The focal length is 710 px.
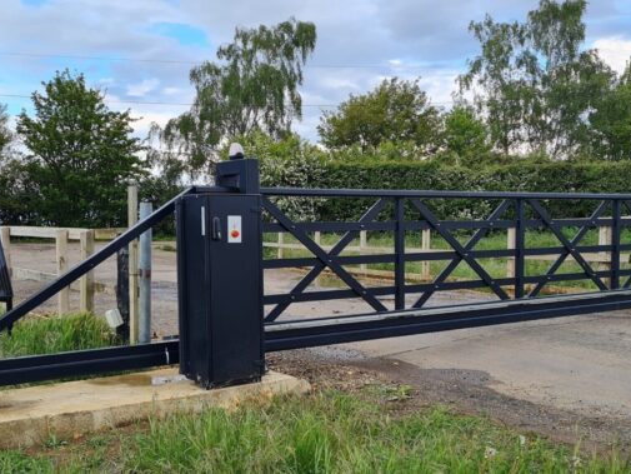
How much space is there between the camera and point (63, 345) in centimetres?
540

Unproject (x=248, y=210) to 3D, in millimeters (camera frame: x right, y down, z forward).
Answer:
(-413, -160, 4336)

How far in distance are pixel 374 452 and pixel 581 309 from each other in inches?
182

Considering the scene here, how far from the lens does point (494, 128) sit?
1522 inches

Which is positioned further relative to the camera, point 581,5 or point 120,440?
point 581,5

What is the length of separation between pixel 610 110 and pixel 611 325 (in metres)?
31.7

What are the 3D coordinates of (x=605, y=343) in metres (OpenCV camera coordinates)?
(2.70, 0.99, 6.80)

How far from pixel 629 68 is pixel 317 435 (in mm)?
48054

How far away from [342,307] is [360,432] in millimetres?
5738

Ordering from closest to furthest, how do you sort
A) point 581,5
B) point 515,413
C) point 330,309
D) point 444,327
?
point 515,413, point 444,327, point 330,309, point 581,5

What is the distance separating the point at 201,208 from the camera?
423 cm

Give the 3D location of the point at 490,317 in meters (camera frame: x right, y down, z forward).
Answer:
(1.50, 0.69, 6.22)

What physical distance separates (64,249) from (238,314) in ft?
10.0

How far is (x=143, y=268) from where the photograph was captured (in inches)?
210

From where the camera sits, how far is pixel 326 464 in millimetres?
2916

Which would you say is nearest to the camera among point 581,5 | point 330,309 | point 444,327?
point 444,327

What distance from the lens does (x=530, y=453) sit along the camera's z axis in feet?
10.7

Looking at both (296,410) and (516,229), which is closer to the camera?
(296,410)

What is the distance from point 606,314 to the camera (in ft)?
28.6

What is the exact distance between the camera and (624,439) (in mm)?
3908

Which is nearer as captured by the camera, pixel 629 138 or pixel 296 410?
pixel 296 410

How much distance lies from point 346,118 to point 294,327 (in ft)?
117

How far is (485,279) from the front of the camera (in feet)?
20.1
